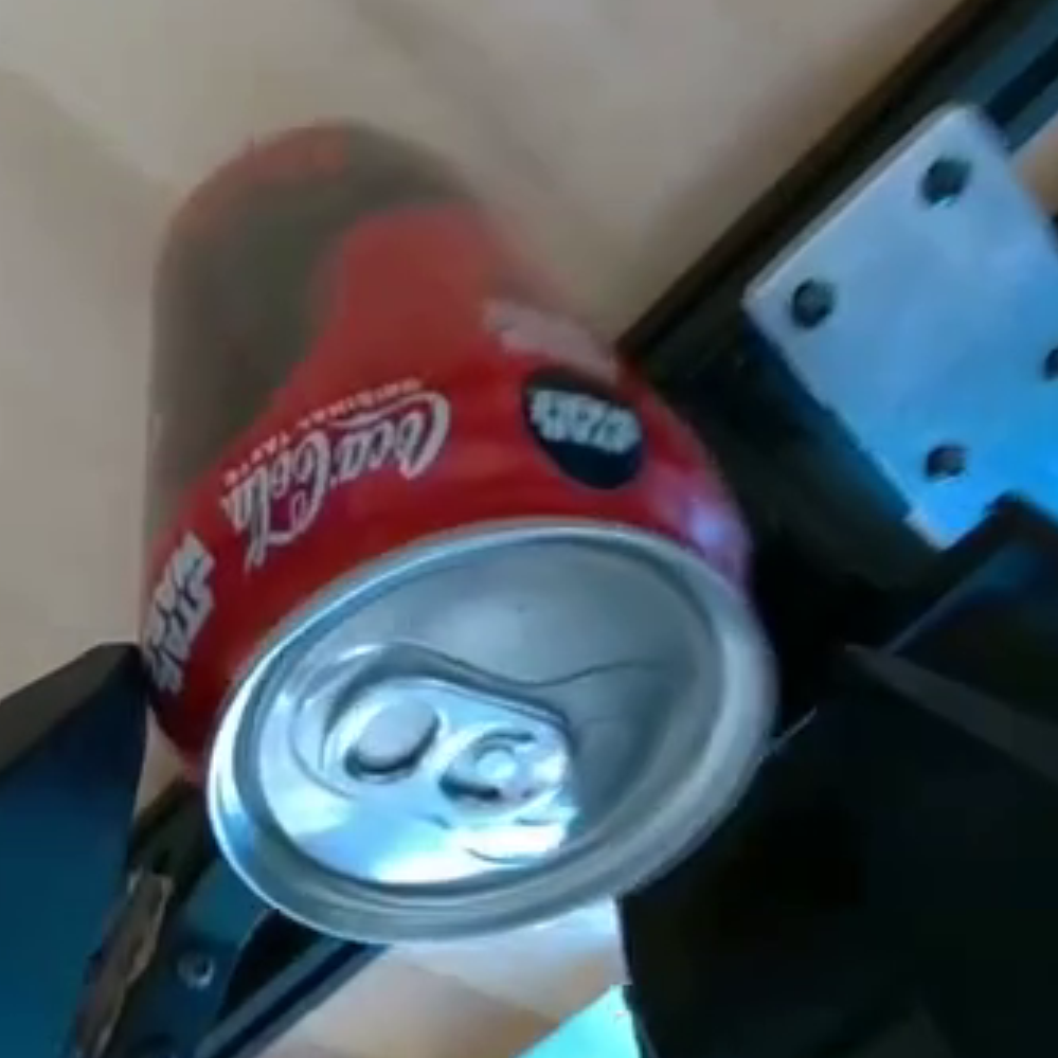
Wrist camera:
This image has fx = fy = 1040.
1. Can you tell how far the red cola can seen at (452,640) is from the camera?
~9 cm
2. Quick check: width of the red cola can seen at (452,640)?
~5 cm
